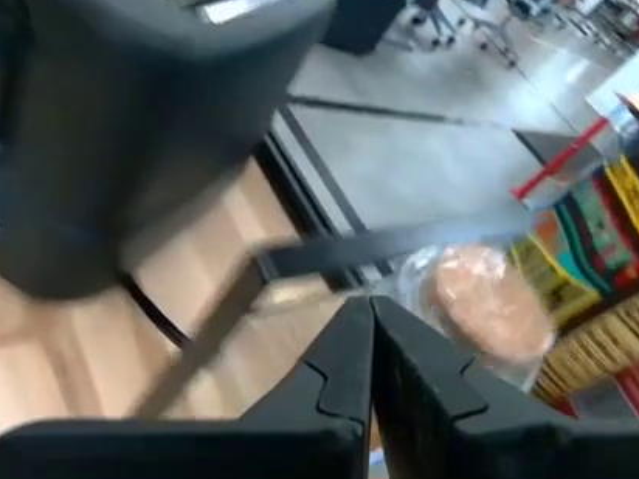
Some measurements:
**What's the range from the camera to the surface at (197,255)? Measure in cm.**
34.2

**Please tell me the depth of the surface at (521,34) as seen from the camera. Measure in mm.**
4342

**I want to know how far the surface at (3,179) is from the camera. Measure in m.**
0.220

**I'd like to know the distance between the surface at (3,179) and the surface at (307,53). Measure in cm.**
19.4

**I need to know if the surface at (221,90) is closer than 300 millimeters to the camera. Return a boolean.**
True

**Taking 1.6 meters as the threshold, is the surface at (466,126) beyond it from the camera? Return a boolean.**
True

